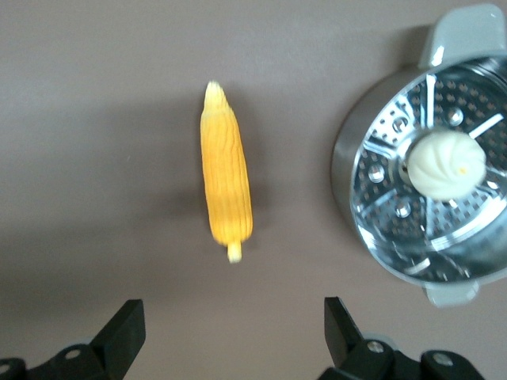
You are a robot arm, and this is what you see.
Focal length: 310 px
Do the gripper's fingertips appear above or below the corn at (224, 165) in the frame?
In the frame, the gripper's fingertips are below the corn at (224, 165).

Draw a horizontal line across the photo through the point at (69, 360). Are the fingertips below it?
No.

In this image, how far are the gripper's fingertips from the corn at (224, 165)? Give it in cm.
Close to 18.7cm.

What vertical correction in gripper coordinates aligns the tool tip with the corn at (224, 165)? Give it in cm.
Move 6.7cm up.

